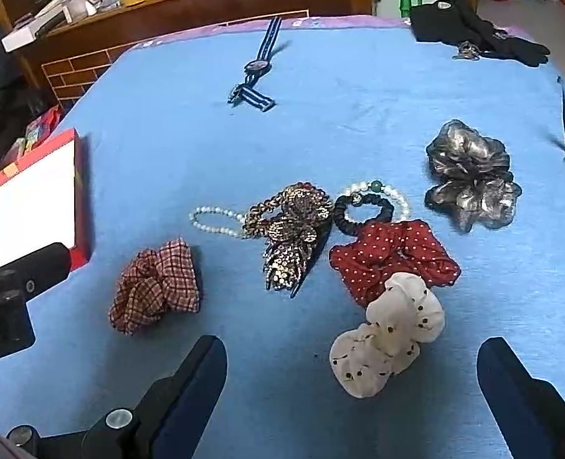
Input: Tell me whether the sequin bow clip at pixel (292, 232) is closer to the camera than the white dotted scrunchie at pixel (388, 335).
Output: no
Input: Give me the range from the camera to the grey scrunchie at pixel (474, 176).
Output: 0.319 metres
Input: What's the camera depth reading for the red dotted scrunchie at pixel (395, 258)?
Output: 0.296 metres
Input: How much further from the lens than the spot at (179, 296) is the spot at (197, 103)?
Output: 0.239 metres
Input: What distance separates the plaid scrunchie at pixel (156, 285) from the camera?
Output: 0.318 metres
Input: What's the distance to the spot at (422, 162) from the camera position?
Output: 0.395 metres
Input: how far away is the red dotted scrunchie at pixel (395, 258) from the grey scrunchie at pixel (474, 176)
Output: 0.116 metres
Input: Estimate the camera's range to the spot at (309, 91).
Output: 0.524 metres
